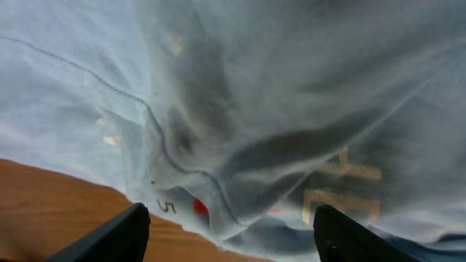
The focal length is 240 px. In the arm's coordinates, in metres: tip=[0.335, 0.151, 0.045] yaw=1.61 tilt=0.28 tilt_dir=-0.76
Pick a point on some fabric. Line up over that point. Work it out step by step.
Fabric: pixel (250, 110)
Where the gripper would land: (246, 151)
Offset right in the image: about 0.000 m
Offset up in the image: about 0.022 m
Image right, in the arm's axes = (cos(yaw), sin(yaw)) = (cos(1.61), sin(1.61)) = (-0.039, 0.999)
Image up, in the arm's axes = (-sin(yaw), cos(yaw)) = (-0.999, -0.039)
Move = offset right * image right + offset up * image up = 0.000 * (-0.039, 0.999) + 0.022 * (-0.999, -0.039) = (-0.022, -0.001) m
Goal = tip + move = (0.335, 0.151) + (-0.022, -0.001) = (0.313, 0.150) m
Length of the move = sqrt((-0.022)^2 + (-0.001)^2) = 0.022 m
Lined up already (within 0.02 m)? 0.022 >= 0.02, so no
